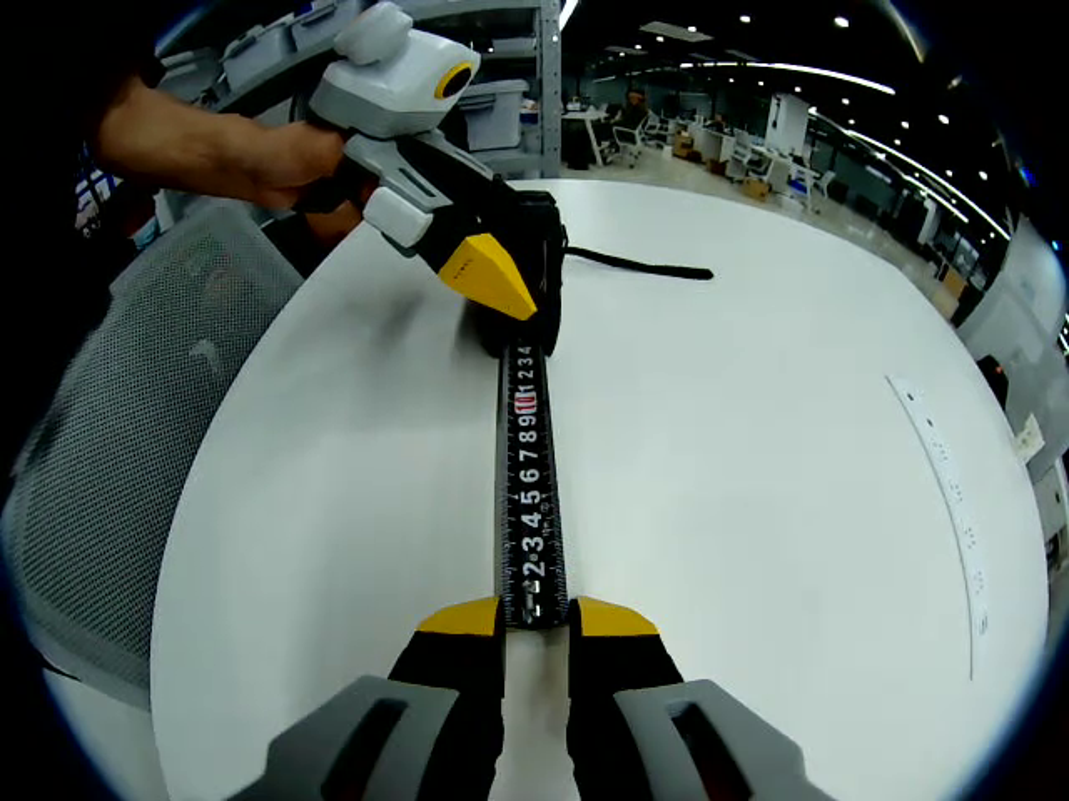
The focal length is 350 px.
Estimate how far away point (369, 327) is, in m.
0.24
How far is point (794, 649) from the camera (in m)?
0.10
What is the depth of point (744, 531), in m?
0.14
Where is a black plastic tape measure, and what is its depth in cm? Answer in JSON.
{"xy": [528, 504], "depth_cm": 13.2}
